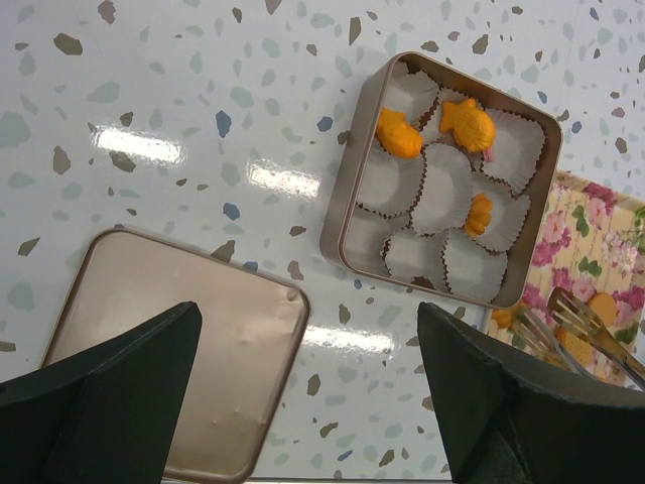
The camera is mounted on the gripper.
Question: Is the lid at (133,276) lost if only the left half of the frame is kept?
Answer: No

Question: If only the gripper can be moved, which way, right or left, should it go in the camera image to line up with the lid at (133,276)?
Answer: Left

